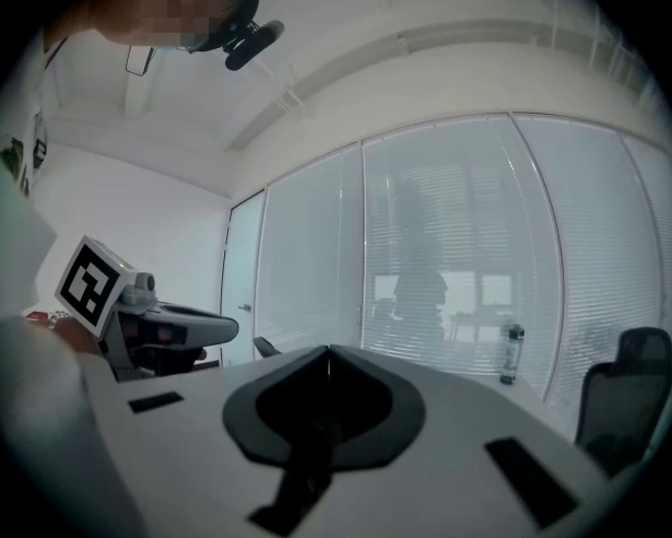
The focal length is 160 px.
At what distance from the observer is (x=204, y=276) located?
1908mm

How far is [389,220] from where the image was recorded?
2.933ft

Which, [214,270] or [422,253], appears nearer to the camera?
[422,253]

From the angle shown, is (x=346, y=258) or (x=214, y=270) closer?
(x=346, y=258)

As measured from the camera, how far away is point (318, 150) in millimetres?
1286

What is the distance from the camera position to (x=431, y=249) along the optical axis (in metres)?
0.758

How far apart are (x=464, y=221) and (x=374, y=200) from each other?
527mm

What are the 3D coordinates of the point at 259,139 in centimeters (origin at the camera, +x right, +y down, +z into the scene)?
(-119.8, -200.9, 203.6)

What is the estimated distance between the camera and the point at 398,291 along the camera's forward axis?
82.7cm

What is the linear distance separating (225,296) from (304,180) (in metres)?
1.775

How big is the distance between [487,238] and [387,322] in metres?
0.656

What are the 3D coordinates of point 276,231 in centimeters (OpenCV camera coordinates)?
(-54.3, -34.6, 145.0)

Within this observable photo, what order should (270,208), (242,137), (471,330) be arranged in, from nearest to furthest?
(471,330) → (270,208) → (242,137)

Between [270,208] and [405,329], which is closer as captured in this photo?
[405,329]

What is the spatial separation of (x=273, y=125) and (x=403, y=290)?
2.759m

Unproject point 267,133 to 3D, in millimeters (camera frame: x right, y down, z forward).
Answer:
(-1026, -1991, 1927)

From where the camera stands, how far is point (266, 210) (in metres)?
1.613

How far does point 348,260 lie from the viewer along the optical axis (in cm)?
101.3

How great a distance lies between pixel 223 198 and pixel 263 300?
1.807 metres

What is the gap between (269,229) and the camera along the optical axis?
1.528 metres

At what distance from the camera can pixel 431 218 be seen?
769 millimetres

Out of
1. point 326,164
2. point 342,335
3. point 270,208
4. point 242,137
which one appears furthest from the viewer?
point 242,137

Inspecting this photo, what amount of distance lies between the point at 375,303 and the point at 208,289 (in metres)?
2.236
